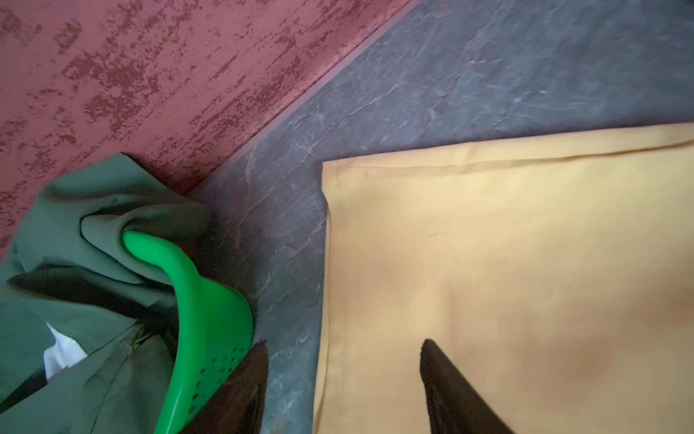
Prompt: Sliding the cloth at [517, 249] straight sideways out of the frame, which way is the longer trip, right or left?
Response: Left.

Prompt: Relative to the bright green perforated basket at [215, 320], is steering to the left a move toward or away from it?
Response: Toward.

